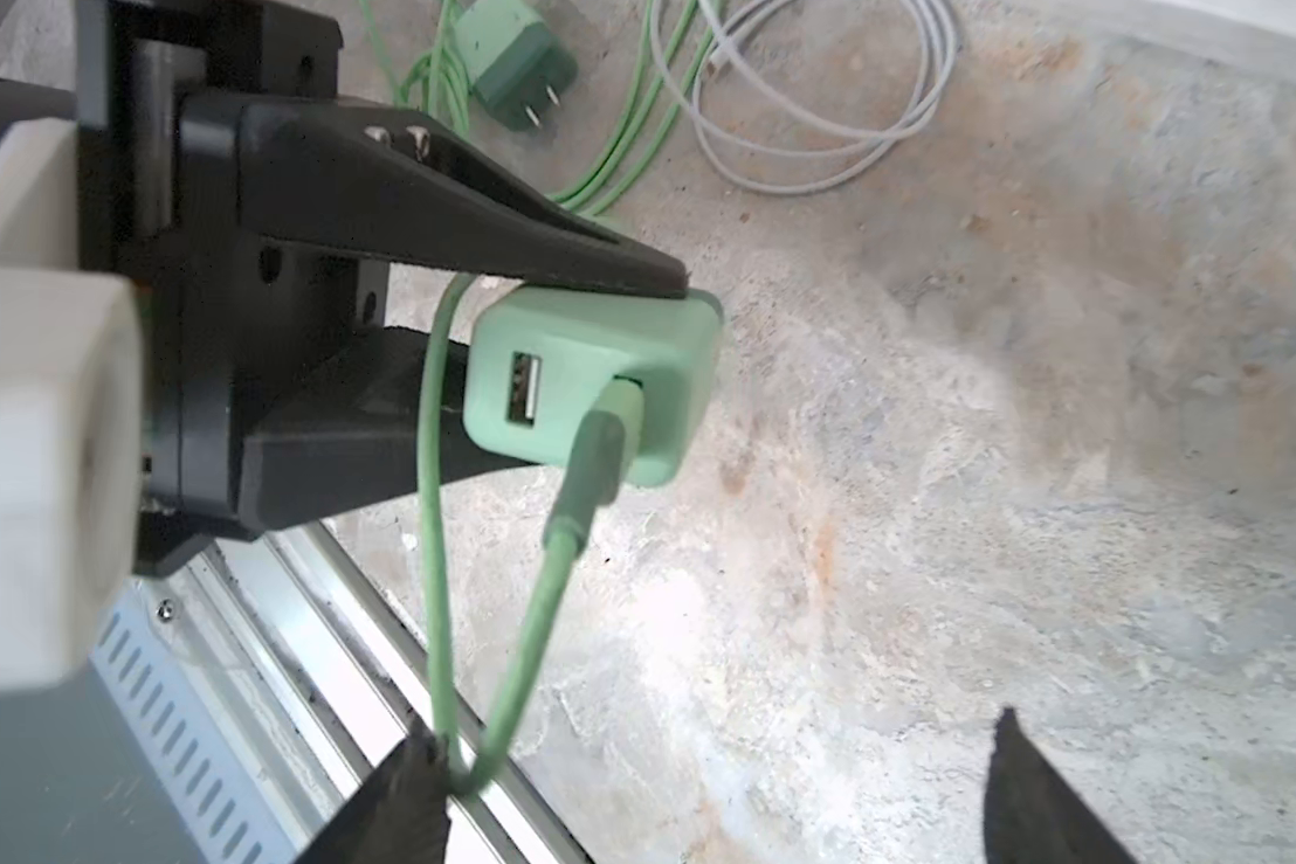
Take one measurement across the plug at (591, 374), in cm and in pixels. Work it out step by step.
Real span ≈ 4.3 cm
Edge pixels: (469, 354), (709, 394)
Span in the image = √((709 - 469)² + (394 - 354)²) = 243 px
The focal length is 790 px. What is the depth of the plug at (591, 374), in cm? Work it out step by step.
Depth = focal length × real span / span in the image = 790 × 4.3 / 243 = 14.0 cm
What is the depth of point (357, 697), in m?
0.34
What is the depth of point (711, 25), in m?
0.33
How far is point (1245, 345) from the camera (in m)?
0.25
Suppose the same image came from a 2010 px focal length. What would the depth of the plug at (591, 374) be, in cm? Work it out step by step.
Depth = focal length × real span / span in the image = 2010 × 4.3 / 243 = 35.6 cm
